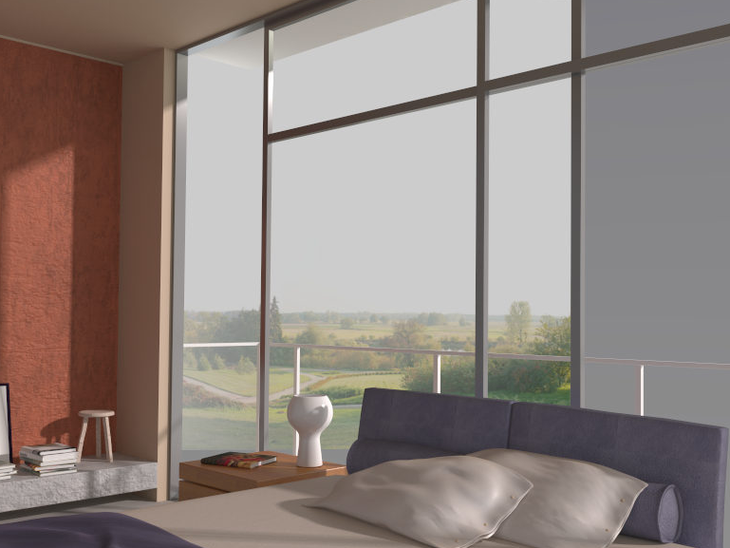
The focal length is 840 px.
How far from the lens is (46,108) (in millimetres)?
5914

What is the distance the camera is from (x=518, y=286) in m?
23.4

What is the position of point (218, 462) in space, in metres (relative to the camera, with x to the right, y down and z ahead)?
(-0.71, 0.91, 4.05)

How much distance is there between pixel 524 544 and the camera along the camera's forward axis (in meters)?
2.67

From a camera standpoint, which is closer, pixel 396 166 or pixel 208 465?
pixel 208 465

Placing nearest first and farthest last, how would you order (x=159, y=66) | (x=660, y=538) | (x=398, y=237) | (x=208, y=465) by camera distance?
(x=660, y=538), (x=208, y=465), (x=159, y=66), (x=398, y=237)

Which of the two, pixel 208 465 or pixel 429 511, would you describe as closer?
pixel 429 511

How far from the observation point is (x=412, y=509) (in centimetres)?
279

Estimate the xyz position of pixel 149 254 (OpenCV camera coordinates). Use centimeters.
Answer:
(-152, -14, 597)

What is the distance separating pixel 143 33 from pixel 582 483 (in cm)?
427

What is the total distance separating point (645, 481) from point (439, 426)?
101 cm

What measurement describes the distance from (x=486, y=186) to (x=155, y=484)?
10.7 ft

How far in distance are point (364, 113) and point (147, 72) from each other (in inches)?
85.2

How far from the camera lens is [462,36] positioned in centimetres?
2360

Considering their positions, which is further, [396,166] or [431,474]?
[396,166]

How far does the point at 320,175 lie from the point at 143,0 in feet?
59.1

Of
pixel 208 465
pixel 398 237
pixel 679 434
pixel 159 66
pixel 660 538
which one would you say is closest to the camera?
pixel 660 538

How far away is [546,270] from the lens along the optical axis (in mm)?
23491

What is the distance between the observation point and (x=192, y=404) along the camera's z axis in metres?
22.4

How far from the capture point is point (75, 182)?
6.04 m

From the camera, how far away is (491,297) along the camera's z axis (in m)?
23.3

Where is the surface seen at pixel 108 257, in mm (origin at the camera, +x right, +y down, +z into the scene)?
(-1886, -118, 6207)

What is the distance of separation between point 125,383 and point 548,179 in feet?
62.7
